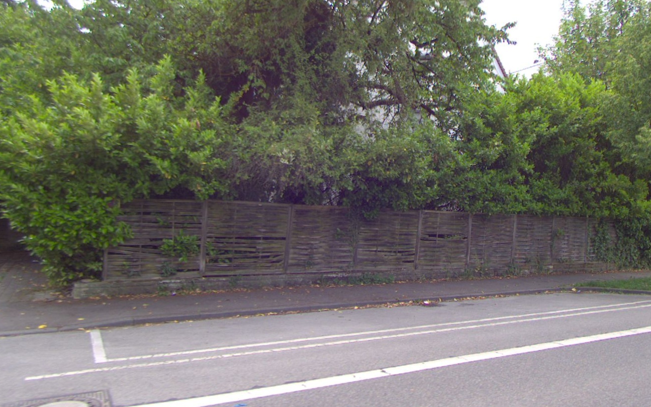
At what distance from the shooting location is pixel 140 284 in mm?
9382

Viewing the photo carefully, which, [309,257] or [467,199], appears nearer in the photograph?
[309,257]

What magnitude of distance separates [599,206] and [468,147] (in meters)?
6.11

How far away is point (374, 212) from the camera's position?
11785 millimetres

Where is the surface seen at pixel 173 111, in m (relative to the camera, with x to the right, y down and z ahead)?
(-2.80, -1.64, 9.40)

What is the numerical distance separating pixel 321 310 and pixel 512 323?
10.7 feet

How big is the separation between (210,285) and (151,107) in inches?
138

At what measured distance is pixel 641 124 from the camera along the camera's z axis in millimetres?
11882

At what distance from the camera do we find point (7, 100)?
42.2 feet

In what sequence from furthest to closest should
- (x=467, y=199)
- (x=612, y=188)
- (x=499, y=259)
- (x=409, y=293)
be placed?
1. (x=612, y=188)
2. (x=499, y=259)
3. (x=467, y=199)
4. (x=409, y=293)

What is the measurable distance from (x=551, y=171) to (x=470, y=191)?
11.3 ft

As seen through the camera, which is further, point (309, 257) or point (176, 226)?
point (309, 257)

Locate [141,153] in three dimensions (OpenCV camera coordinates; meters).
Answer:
(-3.13, -0.81, 8.66)

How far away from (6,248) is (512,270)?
16152 mm

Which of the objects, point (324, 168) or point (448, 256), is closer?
point (324, 168)

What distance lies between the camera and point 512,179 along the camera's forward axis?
13.9 m

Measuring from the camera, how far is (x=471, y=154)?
12.9 meters

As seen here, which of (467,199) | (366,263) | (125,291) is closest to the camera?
(125,291)

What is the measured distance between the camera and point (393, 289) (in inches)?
415

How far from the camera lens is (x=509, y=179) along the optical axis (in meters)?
14.7

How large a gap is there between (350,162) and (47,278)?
22.3 ft

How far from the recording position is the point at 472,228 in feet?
43.9

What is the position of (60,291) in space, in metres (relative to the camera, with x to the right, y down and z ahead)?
(-4.70, 1.51, 8.98)
